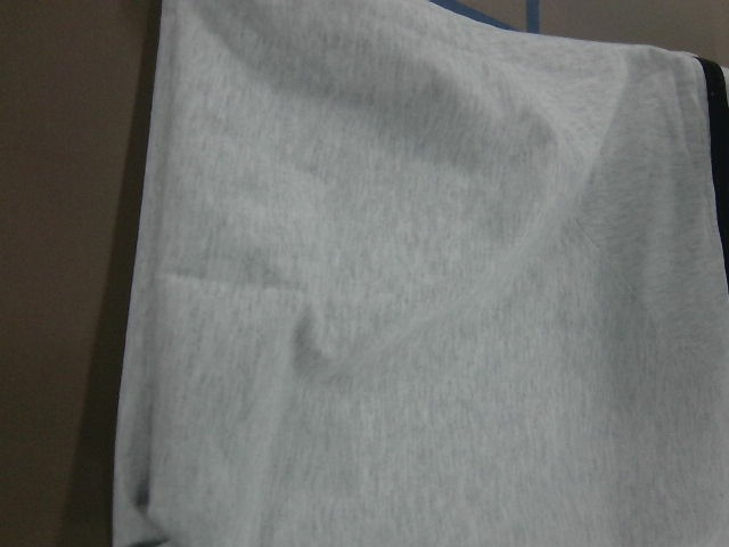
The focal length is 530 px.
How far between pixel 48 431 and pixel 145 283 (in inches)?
2.26

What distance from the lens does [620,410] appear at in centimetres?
29.5

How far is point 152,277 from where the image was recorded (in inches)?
7.65

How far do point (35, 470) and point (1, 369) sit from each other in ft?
0.11

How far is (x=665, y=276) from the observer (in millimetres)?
331

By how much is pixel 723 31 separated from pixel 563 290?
0.986 ft

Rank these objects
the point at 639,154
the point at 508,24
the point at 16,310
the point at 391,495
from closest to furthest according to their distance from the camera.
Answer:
the point at 16,310, the point at 391,495, the point at 508,24, the point at 639,154

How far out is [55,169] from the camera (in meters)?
0.19

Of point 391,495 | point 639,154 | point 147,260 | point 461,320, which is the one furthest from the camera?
point 639,154

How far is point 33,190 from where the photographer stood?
18.2 cm

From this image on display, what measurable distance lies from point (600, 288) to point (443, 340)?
114 mm

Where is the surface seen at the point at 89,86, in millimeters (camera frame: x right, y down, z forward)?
(-102, -71, 196)

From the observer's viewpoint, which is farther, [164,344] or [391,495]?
[391,495]

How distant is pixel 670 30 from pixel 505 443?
0.33 metres

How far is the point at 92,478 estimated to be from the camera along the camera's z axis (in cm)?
17.7

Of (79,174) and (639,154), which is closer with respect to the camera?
(79,174)

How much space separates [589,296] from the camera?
298 millimetres

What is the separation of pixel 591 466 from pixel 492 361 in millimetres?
84

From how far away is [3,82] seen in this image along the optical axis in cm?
18.3

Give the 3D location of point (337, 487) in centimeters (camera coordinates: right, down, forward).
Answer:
(-1.1, 8.5, 21.4)

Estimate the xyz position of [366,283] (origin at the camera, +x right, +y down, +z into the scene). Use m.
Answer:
(0.001, 0.003, 0.230)

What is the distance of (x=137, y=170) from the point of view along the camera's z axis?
0.653 ft

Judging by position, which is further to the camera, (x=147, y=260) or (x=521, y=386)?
(x=521, y=386)
